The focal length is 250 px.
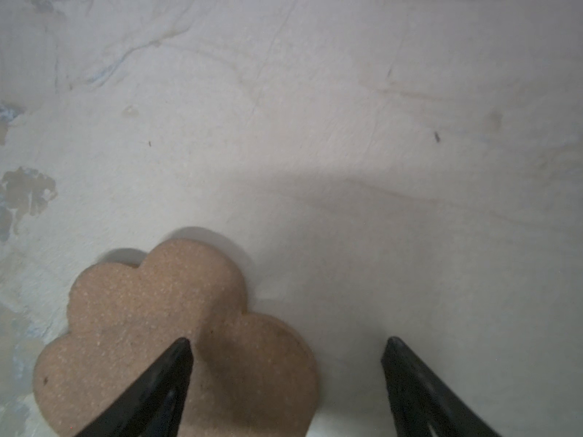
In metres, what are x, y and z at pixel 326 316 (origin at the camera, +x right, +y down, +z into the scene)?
(0.015, 0.039, 0.105)

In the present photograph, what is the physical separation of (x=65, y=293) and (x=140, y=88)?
0.108 m

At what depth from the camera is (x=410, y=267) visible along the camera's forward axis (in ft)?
0.338

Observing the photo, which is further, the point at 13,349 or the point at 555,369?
the point at 13,349

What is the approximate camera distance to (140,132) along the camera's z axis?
0.422 feet

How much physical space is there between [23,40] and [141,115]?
0.339 ft

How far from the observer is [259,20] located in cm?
12.8

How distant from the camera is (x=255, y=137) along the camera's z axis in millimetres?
120

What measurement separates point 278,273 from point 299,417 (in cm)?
5.3

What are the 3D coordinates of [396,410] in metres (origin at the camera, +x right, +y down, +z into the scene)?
(0.036, 0.062, 0.086)

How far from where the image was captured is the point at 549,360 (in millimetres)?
93

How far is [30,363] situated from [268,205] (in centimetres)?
13.9

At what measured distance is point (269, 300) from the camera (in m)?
0.109

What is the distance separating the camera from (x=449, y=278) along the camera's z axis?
10.1 cm

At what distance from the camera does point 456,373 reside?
0.096 meters

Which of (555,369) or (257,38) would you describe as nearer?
(555,369)

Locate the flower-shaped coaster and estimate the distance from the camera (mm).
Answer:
(153, 302), 113 mm
